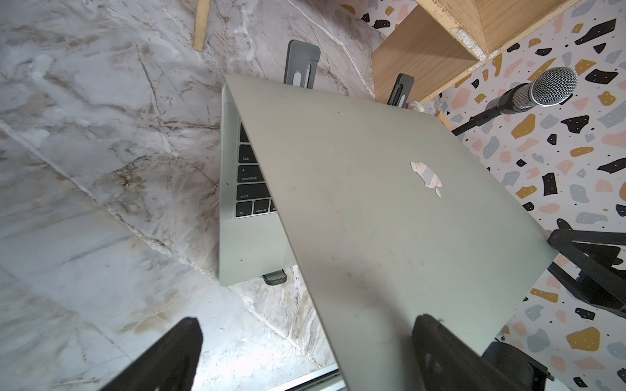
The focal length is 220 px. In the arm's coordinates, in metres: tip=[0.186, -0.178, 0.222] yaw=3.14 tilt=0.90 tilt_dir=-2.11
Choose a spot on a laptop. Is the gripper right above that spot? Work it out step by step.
Laptop: at (414, 238)
Where the gripper would land: (309, 328)
Gap right in the image ~ 0.082 m
Gap up in the image ~ 0.041 m
Image right, in the arm's axes = (cos(yaw), sin(yaw)) = (cos(3.14), sin(3.14)) = (-1.000, 0.002)
Image up, in the arm's axes = (-sin(yaw), cos(yaw)) = (-0.002, -1.000)
Move = gap right * image right + gap up * image up = 0.082 * (-1.000, 0.002) + 0.041 * (-0.002, -1.000) = (-0.082, -0.041) m
Target = tip + move = (0.186, -0.178) + (-0.082, -0.041) = (0.104, -0.219) m
Length of the move = sqrt((-0.082)**2 + (-0.041)**2) = 0.092 m
Lined up (within 0.02 m)? 0.092 >= 0.02, so no
